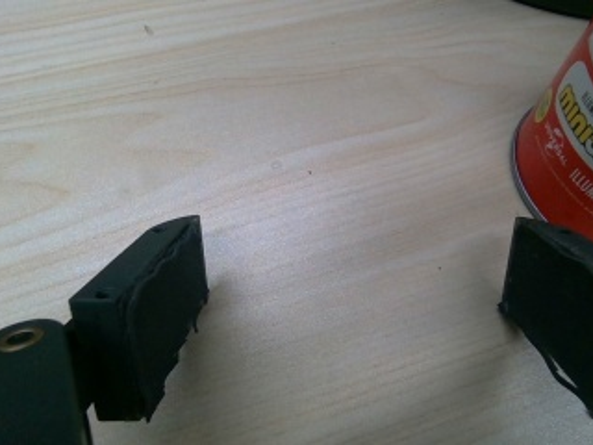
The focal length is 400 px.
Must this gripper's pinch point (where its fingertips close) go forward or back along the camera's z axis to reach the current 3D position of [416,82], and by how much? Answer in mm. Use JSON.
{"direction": "forward", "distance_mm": 31}

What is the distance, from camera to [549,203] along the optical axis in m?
0.107

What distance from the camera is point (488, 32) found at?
156 mm

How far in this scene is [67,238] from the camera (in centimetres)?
12.0

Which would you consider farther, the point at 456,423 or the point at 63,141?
the point at 63,141

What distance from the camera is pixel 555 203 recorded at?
10.5cm

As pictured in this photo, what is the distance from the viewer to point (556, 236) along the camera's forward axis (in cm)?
7.5

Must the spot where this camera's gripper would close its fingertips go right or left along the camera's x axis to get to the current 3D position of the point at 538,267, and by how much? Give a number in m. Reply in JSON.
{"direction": "right", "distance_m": 0.032}

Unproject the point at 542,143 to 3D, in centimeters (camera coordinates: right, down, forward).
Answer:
(6.8, -2.2, 10.7)

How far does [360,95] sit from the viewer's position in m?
0.141

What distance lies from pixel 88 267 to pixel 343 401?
7.8 cm

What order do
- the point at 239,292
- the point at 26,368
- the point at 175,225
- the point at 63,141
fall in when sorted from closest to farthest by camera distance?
the point at 26,368 → the point at 175,225 → the point at 239,292 → the point at 63,141

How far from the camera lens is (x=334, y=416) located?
0.093 m

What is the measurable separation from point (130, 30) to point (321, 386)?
0.152m

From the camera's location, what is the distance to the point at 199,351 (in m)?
0.103

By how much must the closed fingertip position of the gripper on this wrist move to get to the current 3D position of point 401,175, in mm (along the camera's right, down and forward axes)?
(16, -22, 12)

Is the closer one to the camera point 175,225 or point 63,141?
point 175,225

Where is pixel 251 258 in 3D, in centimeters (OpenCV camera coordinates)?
(-1.2, 1.0, 11.4)

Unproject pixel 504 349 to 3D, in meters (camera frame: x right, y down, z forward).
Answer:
(0.053, 0.032, 0.098)

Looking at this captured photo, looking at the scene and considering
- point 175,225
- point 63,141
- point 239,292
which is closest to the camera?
point 175,225

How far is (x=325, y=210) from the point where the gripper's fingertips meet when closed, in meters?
0.016

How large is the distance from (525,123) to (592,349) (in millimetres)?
82

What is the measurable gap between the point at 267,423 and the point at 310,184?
6.7cm

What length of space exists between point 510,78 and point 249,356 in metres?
0.132

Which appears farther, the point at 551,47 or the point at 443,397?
the point at 551,47

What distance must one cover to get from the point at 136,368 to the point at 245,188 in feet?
0.230

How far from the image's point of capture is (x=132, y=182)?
12.8cm
